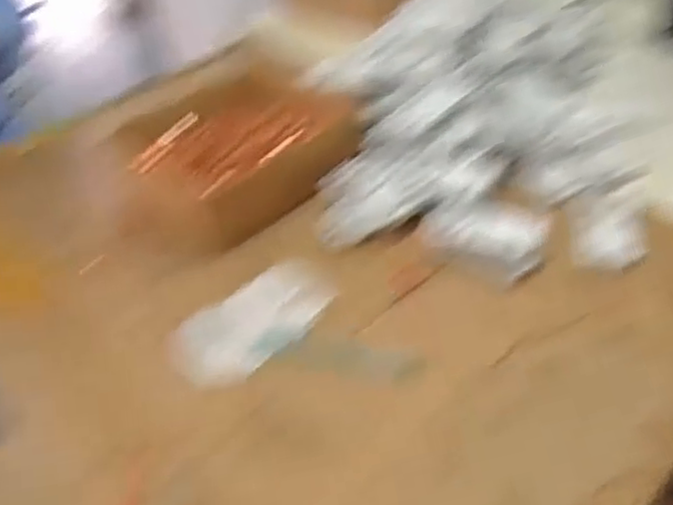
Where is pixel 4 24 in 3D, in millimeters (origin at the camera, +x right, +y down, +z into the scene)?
(-482, -333, 1029)

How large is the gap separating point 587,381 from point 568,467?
68 millimetres

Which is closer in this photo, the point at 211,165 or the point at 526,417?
the point at 526,417

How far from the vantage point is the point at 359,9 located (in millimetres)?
1069

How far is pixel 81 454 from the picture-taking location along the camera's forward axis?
1.580 feet

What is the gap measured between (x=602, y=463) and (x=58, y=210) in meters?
0.54

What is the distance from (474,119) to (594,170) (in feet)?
0.41

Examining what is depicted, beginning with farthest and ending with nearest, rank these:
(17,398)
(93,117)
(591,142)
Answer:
(93,117)
(591,142)
(17,398)

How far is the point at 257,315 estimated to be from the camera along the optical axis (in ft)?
1.86

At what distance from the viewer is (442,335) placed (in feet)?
1.75

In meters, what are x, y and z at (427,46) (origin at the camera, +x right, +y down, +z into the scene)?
(0.096, -0.217, 0.715)

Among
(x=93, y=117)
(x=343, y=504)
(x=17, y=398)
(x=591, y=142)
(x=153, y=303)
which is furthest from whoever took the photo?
(x=93, y=117)

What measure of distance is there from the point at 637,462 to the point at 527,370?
0.10m

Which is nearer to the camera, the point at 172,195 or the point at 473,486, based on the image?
the point at 473,486

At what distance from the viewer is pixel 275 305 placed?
0.57 m

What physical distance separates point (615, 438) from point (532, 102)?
0.38 metres

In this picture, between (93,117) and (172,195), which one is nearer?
(172,195)

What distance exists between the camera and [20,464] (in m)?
0.48

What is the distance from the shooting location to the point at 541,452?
0.47 meters

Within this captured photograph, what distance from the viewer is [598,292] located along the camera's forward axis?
1.803ft

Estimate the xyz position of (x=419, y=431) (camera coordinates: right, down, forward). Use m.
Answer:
(0.058, 0.124, 0.489)

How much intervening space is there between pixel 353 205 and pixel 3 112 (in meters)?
0.67

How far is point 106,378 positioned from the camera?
1.729 ft
